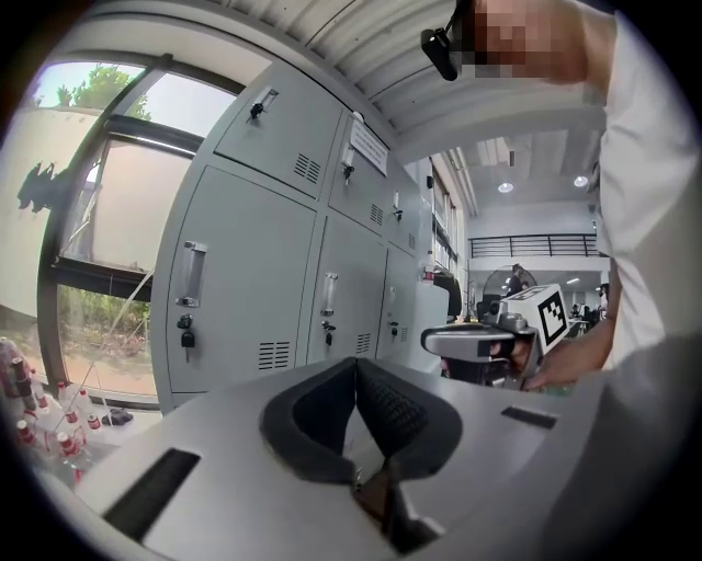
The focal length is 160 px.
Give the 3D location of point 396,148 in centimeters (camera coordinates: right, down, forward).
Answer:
(43.1, -133.8, 141.1)

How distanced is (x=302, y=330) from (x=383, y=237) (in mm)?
421

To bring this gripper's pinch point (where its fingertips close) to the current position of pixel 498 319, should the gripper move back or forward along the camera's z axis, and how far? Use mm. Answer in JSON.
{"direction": "forward", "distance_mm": 68}

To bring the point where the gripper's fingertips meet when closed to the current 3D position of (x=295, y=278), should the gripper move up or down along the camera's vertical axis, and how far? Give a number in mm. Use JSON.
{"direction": "up", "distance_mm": 53}

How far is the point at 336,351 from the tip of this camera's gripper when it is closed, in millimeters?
357

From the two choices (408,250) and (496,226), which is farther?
(496,226)

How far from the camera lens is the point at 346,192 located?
0.455 metres

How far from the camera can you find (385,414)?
0.233 feet

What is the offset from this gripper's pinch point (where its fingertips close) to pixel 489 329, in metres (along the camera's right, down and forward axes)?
(0.162, 0.010, 0.059)

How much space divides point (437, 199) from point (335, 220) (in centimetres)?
440.7

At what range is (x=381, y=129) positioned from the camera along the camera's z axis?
4.005 feet

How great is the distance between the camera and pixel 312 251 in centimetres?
37.9

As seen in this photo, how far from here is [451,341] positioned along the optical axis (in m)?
0.161

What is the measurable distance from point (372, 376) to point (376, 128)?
72.76 inches

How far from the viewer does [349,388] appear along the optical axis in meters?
0.095

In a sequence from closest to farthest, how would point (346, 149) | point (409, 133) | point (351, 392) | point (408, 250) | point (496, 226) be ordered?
point (351, 392), point (346, 149), point (408, 250), point (409, 133), point (496, 226)

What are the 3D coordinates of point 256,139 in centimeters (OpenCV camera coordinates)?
(-20.9, -29.7, 25.9)

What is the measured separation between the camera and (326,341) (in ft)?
1.208

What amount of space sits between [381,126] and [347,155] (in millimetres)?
1280

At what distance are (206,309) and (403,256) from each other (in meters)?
0.683

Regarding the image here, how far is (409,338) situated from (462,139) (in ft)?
5.655

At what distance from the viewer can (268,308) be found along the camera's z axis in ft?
1.007

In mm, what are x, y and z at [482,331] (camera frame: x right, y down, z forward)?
(153, 63, 165)

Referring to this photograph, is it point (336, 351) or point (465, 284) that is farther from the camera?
point (465, 284)

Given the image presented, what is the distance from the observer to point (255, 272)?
0.288 metres

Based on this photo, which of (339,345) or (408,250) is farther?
(408,250)

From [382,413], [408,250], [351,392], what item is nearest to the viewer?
[382,413]
